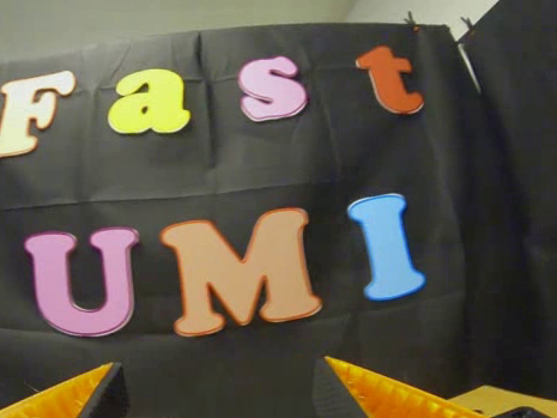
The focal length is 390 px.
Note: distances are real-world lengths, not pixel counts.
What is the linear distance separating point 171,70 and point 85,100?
27.6 centimetres

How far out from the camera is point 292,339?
31.63 inches

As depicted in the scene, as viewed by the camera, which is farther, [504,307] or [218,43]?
[218,43]

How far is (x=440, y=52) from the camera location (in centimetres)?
103.1

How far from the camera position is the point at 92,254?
807 millimetres

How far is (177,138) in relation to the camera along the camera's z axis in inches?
36.73

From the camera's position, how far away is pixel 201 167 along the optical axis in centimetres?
90.9

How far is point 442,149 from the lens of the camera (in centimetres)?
93.6

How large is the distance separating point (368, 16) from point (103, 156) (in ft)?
6.391

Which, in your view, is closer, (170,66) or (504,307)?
(504,307)

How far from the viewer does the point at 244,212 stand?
87.5 cm

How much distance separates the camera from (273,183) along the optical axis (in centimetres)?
90.5

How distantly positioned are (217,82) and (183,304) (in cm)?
68.4

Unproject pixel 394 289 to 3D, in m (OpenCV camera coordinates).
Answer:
(0.277, 0.215, 0.848)

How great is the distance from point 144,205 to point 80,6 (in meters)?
1.887

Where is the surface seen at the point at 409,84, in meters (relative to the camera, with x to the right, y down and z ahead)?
(0.398, -0.402, 1.018)

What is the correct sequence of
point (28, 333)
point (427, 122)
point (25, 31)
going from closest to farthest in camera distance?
point (28, 333)
point (427, 122)
point (25, 31)

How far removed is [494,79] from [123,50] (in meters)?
1.144

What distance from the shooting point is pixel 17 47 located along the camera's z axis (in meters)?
1.913

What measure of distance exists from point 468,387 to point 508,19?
3.729ft

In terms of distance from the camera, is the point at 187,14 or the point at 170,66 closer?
the point at 170,66

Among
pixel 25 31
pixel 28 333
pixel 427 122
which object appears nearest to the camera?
pixel 28 333

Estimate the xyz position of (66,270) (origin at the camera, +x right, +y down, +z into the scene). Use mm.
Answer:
(-491, 175, 783)
